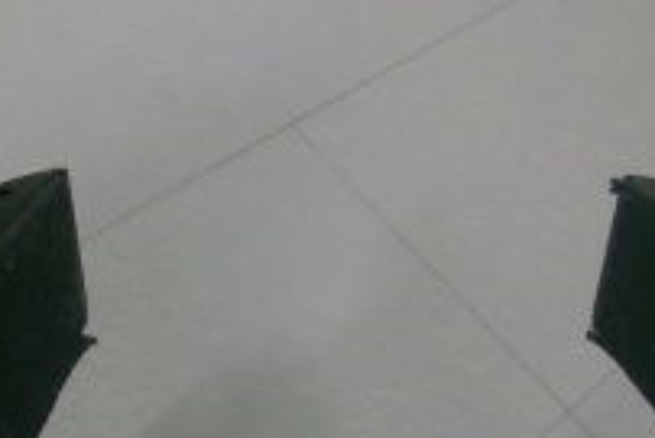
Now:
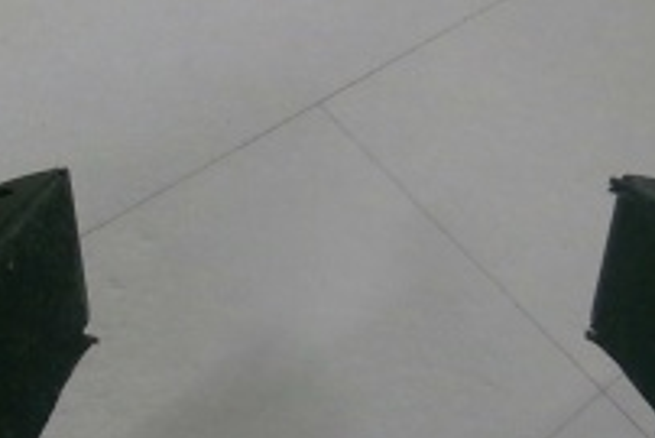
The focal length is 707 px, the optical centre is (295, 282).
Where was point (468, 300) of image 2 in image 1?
[438, 321]
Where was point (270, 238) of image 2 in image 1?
[243, 259]
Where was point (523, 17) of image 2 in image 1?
[495, 40]
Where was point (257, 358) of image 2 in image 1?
[228, 380]
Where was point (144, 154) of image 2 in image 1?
[118, 174]
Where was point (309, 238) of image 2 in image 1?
[281, 259]
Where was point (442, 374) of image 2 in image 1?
[411, 396]
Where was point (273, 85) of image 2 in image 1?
[248, 106]
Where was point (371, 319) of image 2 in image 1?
[342, 341]
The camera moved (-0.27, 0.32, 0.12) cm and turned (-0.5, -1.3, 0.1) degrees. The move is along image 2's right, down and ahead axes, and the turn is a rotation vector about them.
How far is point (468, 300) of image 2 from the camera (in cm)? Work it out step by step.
Match in image 1: (438, 321)
Lens distortion: small
Without the rotation = (438, 321) rotated by (0.5, 1.3, -0.1) degrees = (455, 315)
Shift in y = 315 - 300 = 15 px
Pixels from centre = 315 - 282 = 33 px
Depth = (focal length * move down - pixels from centre * move ahead) / shift = (707 * 0.32 - 33 * 0.12) / 15 = (226.24 - 3.96) / 15 = 222.28 / 15 = 14.8 cm
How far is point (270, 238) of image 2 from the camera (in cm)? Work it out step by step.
Match in image 1: (243, 259)
Lens distortion: small
Without the rotation = (243, 259) rotated by (0.5, 1.3, -0.1) degrees = (259, 253)
Shift in y = 253 - 238 = 15 px
Pixels from centre = 253 - 282 = -29 px
Depth = (focal length * move down - pixels from centre * move ahead) / shift = (707 * 0.32 - (-29) * 0.12) / 15 = (226.24 - (-3.48)) / 15 = 229.72 / 15 = 15.3 cm
